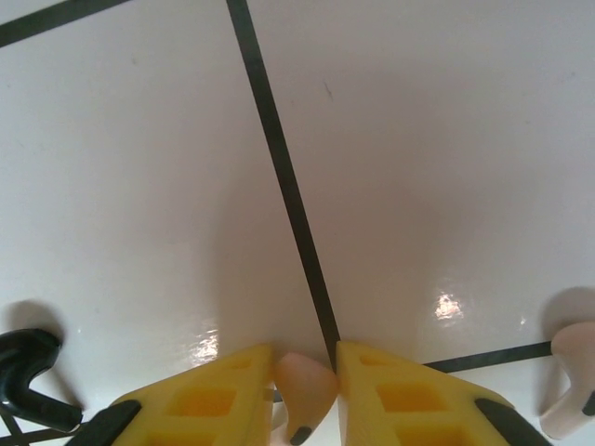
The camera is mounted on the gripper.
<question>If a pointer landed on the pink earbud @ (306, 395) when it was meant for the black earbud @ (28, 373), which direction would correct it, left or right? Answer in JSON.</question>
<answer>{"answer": "left"}</answer>
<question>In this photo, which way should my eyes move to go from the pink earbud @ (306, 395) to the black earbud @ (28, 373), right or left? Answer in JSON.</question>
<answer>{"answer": "left"}</answer>
